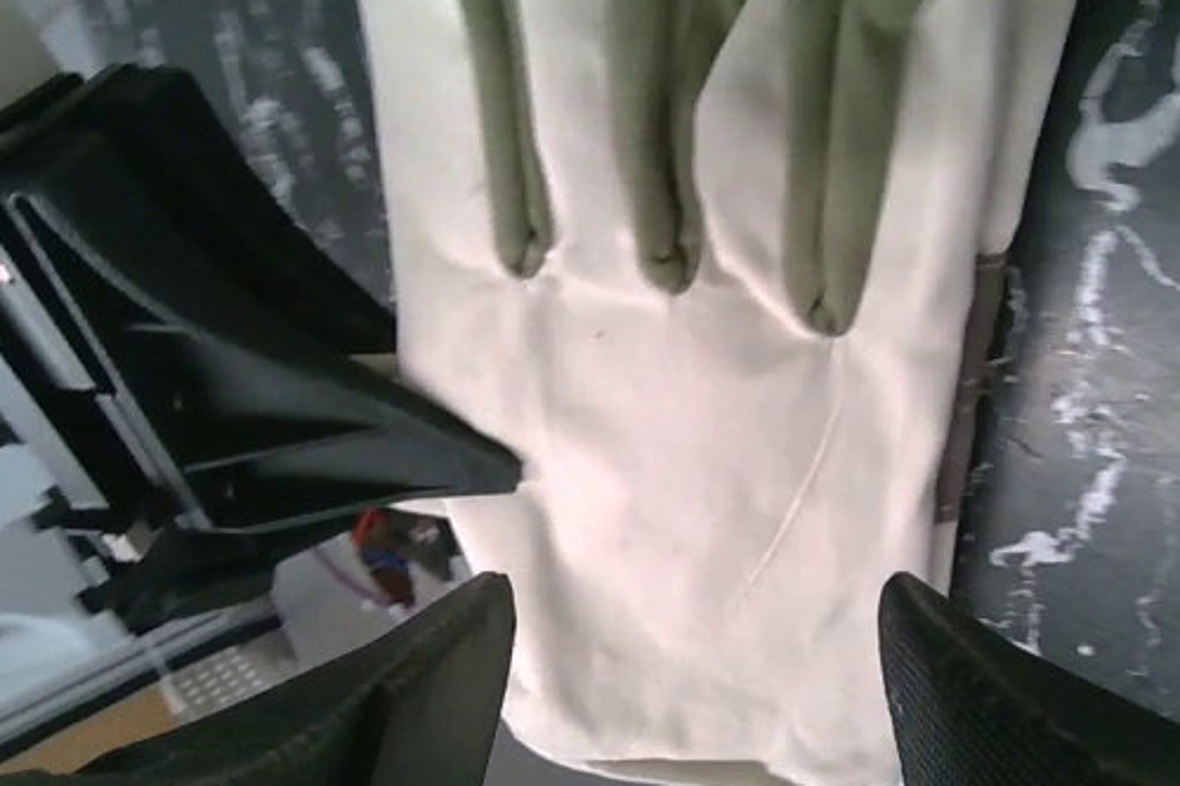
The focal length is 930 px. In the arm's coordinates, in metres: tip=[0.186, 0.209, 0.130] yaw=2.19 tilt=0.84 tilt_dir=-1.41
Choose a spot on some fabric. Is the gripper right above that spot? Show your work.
Fabric: pixel (602, 50)
Going straight down, the gripper lands at: (1046, 380)
Error right in the image ≈ -0.062 m
Error up in the image ≈ 0.072 m
Image right, in the arm's axes = (cos(yaw), sin(yaw)) = (cos(2.19), sin(2.19)) = (-0.580, 0.814)
Image up, in the arm's axes = (-sin(yaw), cos(yaw)) = (-0.814, -0.580)
Move = error right × image right + error up × image up = -0.062 × (-0.580, 0.814) + 0.072 × (-0.814, -0.580) = (-0.023, -0.092) m
New position = tip + move = (0.186, 0.209) + (-0.023, -0.092) = (0.163, 0.117) m
Distance to move = √((-0.023)² + (-0.092)²) = 0.095 m
Lined up (within 0.02 m)? 0.095 ≥ 0.02, so no
